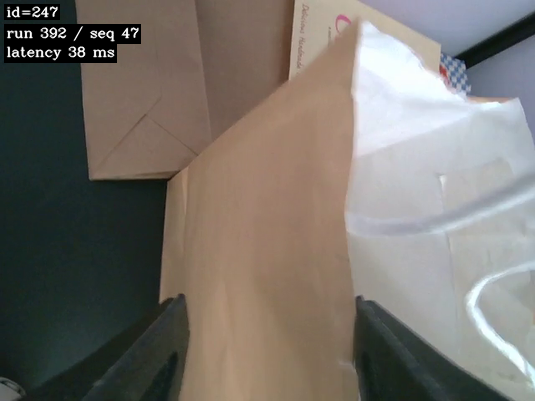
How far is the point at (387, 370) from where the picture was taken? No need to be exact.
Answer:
Around 7 cm.
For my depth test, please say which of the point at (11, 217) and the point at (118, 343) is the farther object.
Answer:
The point at (11, 217) is the more distant one.
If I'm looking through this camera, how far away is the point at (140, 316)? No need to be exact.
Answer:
Close to 30 cm.
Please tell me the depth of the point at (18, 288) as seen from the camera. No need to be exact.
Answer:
The point at (18, 288) sits about 26 cm away.
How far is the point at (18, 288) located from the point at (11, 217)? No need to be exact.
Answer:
6 cm or so.
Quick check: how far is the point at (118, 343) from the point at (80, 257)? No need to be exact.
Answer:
My estimate is 26 cm.
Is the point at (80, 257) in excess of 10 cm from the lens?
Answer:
Yes
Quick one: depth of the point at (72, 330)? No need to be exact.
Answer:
I'd say 27 cm.
